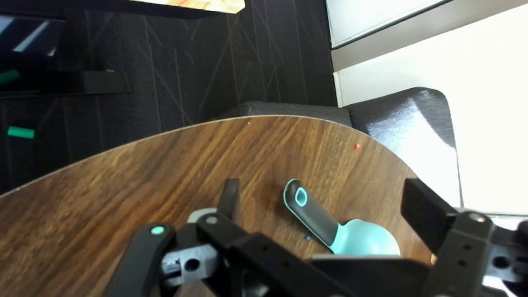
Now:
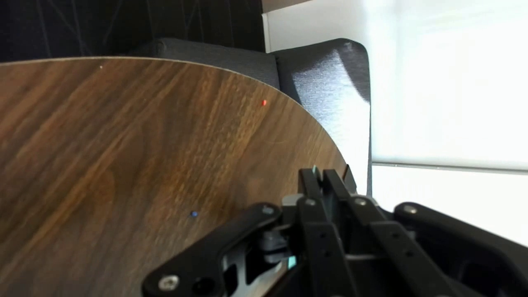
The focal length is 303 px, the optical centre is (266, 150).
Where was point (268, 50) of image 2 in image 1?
[340, 105]
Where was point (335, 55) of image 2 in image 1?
[412, 103]
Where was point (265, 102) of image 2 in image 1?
[358, 146]
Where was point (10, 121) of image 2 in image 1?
[203, 159]
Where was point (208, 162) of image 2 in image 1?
[316, 195]
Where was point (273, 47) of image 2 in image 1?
[345, 102]
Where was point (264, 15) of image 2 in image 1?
[335, 73]
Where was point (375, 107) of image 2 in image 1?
[461, 152]
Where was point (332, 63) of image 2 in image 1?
[409, 112]
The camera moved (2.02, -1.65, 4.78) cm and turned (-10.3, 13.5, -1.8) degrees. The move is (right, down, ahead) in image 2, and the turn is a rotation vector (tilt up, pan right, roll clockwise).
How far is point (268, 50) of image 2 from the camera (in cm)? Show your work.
Same point in image 1: (340, 105)
Lens distortion: small
With the camera's turn undone = (340, 105) rotated by (10.3, -13.5, 1.8) degrees = (271, 51)
Disparity in x = 271 - 268 = 3 px, too small to triangulate
Depth by eye ≈ 188.4 cm
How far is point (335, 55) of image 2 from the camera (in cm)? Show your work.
Same point in image 1: (412, 103)
Lens distortion: small
With the camera's turn undone = (412, 103) rotated by (10.3, -13.5, 1.8) degrees = (338, 55)
Disparity in x = 338 - 335 = 3 px, too small to triangulate
Depth by eye ≈ 127.7 cm
